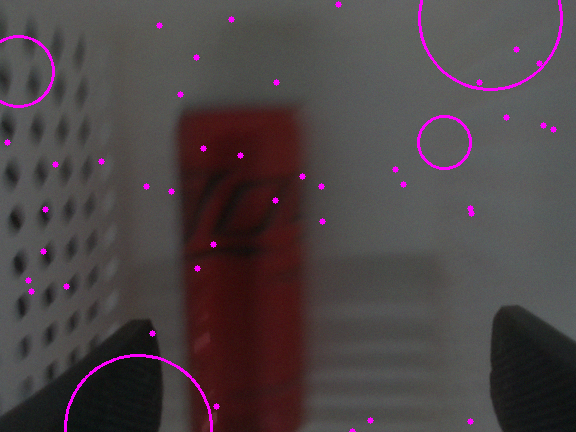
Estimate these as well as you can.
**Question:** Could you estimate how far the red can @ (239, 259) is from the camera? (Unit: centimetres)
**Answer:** 20 cm

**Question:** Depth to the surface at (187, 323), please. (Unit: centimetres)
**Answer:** 21 cm

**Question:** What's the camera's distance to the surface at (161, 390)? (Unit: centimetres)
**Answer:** 12 cm

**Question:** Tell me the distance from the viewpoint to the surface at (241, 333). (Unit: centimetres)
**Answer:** 20 cm

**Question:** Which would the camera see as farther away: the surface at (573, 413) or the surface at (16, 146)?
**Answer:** the surface at (16, 146)

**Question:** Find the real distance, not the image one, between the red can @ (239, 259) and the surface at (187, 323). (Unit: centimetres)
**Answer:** 3 cm

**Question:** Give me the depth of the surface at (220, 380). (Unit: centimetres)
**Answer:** 20 cm

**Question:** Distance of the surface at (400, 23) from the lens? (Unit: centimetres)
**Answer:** 23 cm

